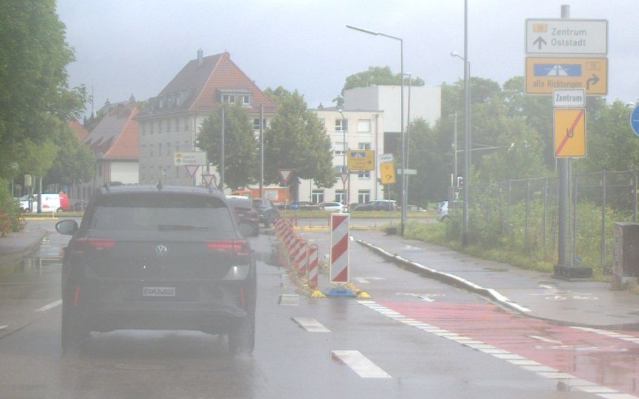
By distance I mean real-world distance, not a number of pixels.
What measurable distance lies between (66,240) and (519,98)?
911 inches

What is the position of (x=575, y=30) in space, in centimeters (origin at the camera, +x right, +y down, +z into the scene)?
(489, -320, 4010)

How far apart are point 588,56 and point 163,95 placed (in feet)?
75.9

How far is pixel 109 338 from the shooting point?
18.1m

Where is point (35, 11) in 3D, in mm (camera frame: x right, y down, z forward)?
(-6709, -4403, 49023)

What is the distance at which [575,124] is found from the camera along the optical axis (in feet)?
127

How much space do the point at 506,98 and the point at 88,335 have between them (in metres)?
23.3

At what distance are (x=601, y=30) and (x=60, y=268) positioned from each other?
78.0ft

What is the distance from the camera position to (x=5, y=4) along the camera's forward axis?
4715 centimetres

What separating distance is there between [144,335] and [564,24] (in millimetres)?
23401

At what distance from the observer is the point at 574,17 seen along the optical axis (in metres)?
40.1

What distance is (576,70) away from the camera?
39.9 m

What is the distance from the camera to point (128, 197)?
18.0 metres

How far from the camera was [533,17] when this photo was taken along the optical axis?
40109mm

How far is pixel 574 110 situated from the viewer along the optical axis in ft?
127

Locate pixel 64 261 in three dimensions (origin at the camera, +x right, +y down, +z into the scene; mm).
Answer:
(-2195, 533, 17921)

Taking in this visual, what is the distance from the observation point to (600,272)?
129 feet
